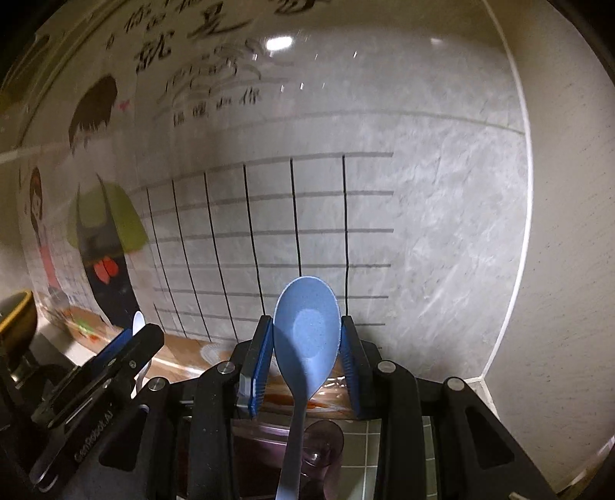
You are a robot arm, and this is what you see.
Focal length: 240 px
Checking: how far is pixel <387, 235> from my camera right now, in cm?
18.5 cm
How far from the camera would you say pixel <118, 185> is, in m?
0.212 m
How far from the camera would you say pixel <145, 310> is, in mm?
274 mm
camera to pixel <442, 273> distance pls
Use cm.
18.7 cm
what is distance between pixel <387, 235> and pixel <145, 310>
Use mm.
321 mm
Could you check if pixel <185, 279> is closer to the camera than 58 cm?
yes
